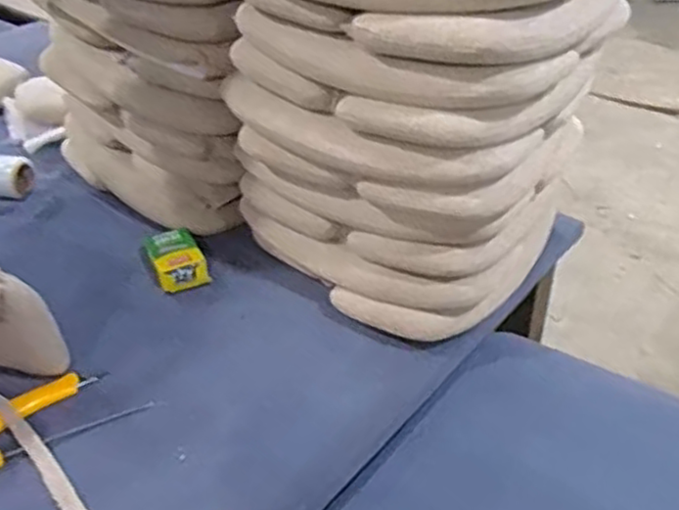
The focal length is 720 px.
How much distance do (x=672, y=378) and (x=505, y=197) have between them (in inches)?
56.16

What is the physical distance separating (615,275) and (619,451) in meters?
1.58

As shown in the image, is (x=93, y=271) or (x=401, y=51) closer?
(x=401, y=51)

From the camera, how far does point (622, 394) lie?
104.9cm

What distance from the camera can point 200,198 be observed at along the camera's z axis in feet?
4.18

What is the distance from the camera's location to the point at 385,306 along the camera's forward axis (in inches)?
41.58

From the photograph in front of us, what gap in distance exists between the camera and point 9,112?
5.958 feet

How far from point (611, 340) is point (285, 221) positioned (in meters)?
1.42

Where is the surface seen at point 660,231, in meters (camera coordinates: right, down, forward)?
(1.234, -0.090, 2.687)

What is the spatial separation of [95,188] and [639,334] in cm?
165.5

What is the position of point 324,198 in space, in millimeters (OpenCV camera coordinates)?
(-21, -83, 1044)

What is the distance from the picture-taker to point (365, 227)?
3.400 ft

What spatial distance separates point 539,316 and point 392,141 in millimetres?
691

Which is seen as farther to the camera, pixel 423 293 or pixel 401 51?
pixel 423 293

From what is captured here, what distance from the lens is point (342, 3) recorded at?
2.826ft

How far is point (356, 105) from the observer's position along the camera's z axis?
0.91 m

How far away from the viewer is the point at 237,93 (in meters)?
1.05

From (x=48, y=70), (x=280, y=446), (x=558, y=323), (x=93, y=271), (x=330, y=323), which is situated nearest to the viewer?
(x=280, y=446)

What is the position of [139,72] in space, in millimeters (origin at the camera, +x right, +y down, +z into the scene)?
(-332, -304, 1208)

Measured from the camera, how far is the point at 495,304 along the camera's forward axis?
43.35 inches

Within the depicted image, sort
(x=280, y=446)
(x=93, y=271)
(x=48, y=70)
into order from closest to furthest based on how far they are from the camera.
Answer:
(x=280, y=446) → (x=93, y=271) → (x=48, y=70)

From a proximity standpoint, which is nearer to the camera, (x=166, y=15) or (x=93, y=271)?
(x=166, y=15)

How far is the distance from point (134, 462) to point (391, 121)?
535 millimetres
